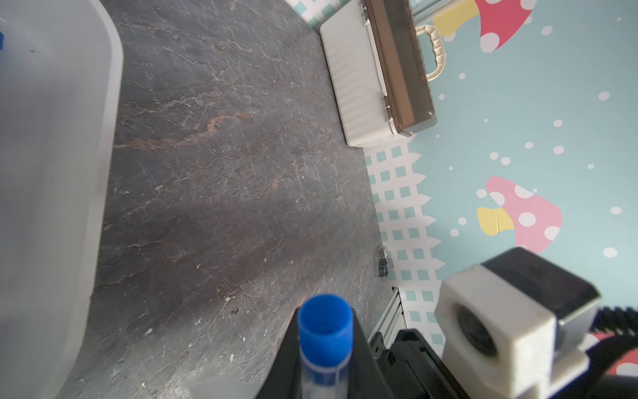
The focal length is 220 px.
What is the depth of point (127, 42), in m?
0.207
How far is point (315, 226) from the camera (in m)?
0.404
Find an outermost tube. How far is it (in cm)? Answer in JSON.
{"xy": [324, 318], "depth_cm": 6.6}
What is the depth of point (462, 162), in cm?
60.7
